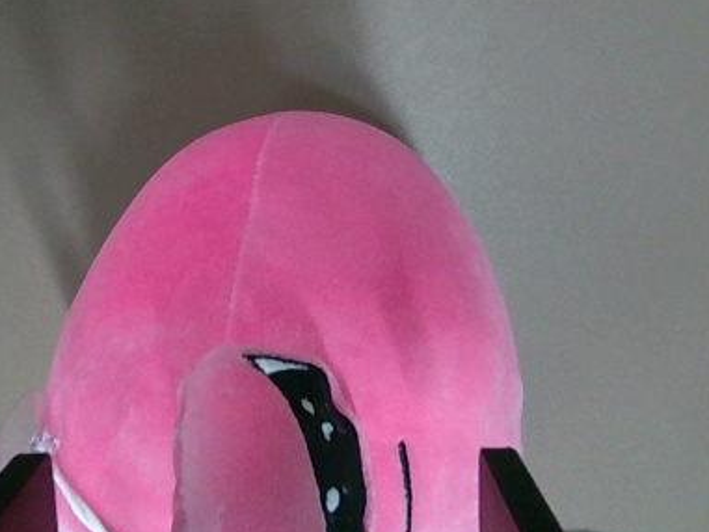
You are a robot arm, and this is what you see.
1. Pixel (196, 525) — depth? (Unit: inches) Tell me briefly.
5 inches or so.
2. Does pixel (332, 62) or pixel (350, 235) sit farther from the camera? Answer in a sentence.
Pixel (332, 62) lies farther out.
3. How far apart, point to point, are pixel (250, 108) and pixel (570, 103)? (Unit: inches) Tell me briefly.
Roughly 5 inches in a straight line.
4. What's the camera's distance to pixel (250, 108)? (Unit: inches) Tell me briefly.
Maybe 11 inches.
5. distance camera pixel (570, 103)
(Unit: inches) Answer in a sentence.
It's roughly 11 inches from the lens.
